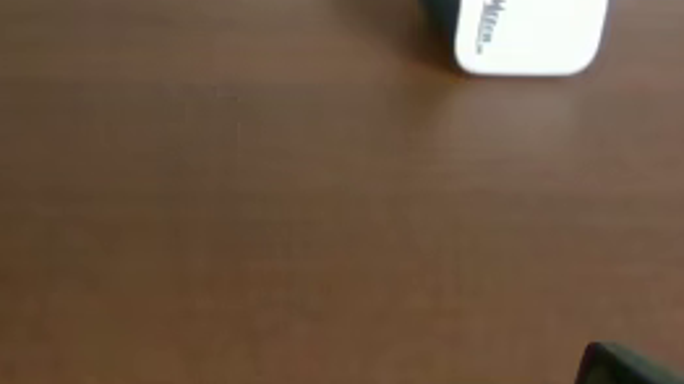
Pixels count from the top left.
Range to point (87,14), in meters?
0.543 meters, roughly.
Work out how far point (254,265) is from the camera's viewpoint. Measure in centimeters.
Its depth is about 37.7 centimeters.
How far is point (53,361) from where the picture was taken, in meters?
Looks like 0.313 meters.
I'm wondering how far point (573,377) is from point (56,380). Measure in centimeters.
Looks like 19.7 centimeters.
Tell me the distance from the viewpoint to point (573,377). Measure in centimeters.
Looks like 35.9 centimeters.
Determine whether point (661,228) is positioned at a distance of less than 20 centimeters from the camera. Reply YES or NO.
NO
